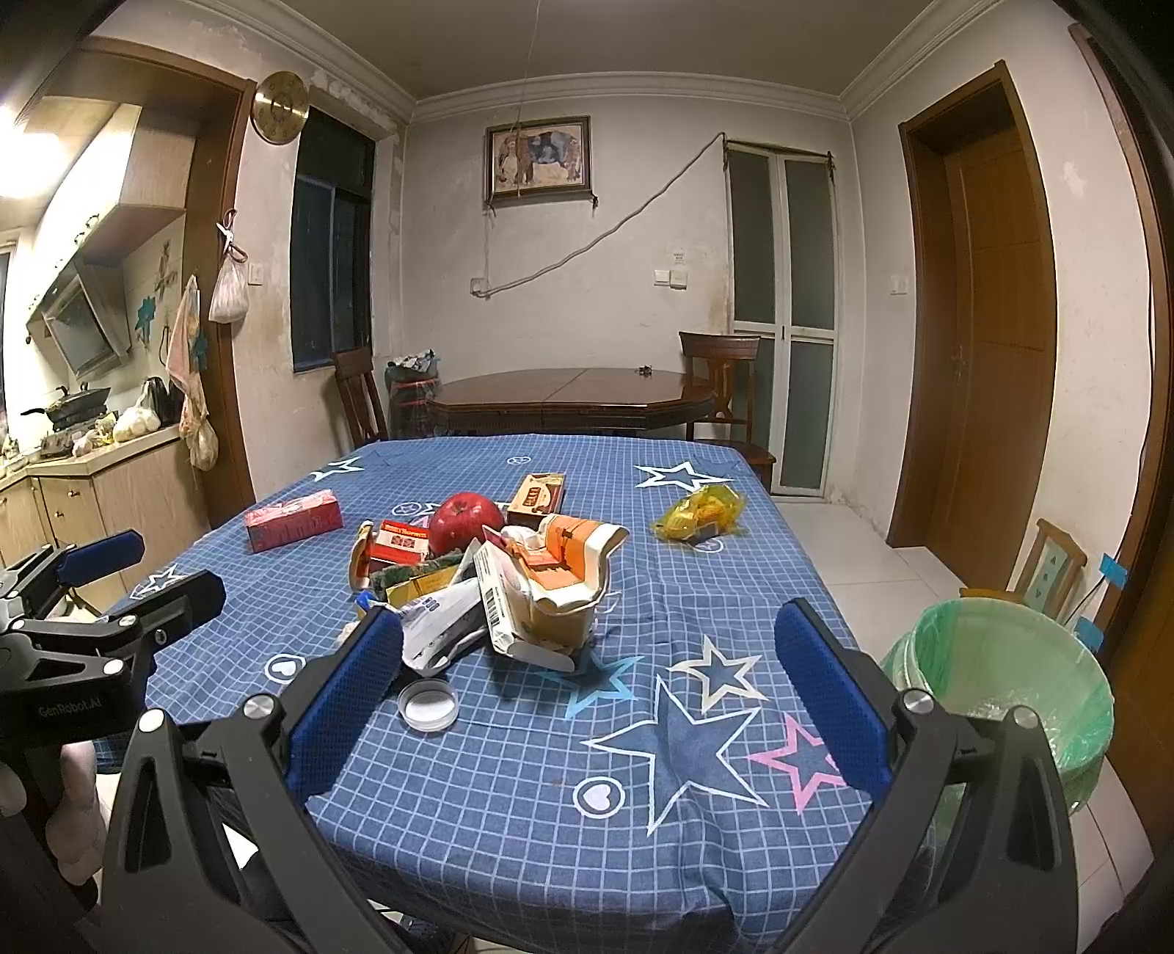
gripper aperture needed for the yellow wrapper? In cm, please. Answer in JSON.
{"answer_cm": 5.3}
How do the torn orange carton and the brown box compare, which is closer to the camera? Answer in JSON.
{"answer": "torn orange carton"}
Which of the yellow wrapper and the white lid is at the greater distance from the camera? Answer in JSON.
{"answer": "yellow wrapper"}
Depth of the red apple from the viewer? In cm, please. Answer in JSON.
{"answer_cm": 40.6}
